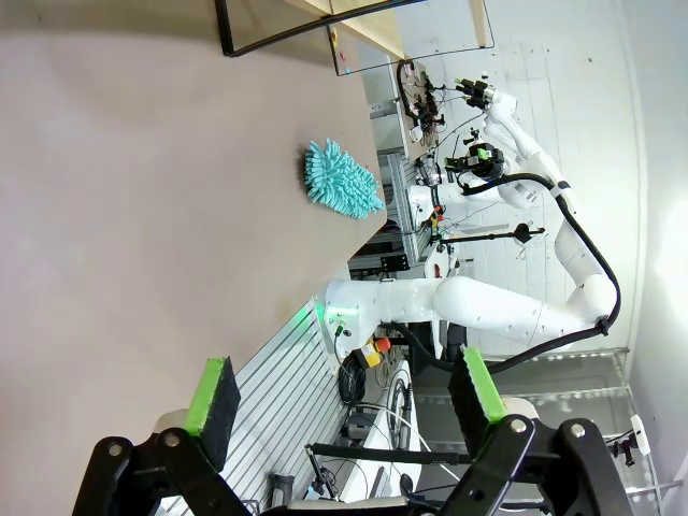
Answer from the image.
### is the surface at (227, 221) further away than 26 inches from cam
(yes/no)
No

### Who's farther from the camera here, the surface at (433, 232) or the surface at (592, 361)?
The surface at (592, 361)

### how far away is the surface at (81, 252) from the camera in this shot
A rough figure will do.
Around 11 inches

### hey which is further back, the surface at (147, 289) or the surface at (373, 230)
The surface at (373, 230)

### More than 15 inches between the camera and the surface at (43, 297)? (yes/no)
No

